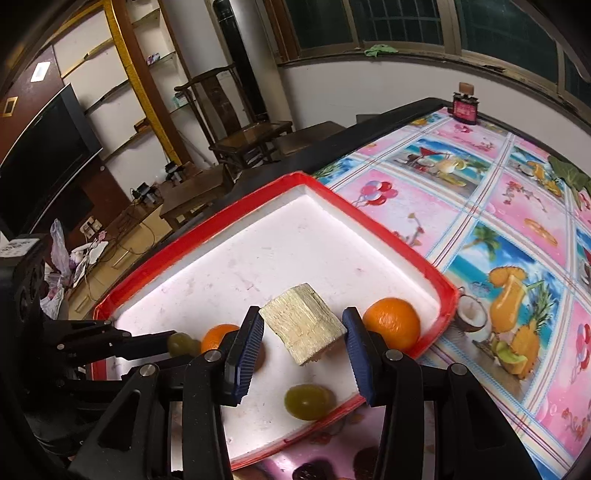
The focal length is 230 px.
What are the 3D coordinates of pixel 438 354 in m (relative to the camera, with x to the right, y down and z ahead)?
(0.093, 0.068, 0.123)

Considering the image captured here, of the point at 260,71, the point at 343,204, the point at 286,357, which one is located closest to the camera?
the point at 286,357

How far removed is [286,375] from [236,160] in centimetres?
129.1

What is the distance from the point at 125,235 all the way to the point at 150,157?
68.3 centimetres

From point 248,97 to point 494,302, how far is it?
1786mm

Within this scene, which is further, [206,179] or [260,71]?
[260,71]

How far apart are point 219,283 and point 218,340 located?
0.256 feet

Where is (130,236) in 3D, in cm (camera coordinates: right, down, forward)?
(-120.1, -12.7, 126.8)

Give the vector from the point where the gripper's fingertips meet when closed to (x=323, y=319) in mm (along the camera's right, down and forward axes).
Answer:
(9, -6, -27)

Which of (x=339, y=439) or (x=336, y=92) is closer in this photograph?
(x=339, y=439)

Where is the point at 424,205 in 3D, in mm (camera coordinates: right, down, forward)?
(127, -50, 207)

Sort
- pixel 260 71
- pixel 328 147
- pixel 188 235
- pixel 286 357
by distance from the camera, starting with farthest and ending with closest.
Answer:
1. pixel 260 71
2. pixel 328 147
3. pixel 188 235
4. pixel 286 357

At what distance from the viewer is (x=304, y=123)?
1.79 metres

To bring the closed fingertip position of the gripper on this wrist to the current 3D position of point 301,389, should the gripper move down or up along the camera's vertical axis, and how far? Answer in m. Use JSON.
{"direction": "down", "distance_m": 0.041}

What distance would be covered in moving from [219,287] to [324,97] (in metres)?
1.74

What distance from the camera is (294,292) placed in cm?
10.9

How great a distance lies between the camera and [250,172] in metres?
0.91

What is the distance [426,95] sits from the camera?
2.861 feet

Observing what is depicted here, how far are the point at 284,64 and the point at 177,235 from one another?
1878 millimetres

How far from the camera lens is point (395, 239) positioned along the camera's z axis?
0.513ft

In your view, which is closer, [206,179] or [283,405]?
[283,405]

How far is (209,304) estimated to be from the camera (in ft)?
0.61

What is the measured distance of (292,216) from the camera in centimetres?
23.4

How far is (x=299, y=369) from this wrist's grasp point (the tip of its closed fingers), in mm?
41

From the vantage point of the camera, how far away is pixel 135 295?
8.14 inches

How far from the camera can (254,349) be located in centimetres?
10.0

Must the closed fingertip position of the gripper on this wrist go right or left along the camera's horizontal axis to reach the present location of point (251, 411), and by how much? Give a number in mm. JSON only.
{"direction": "left", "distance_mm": 35}
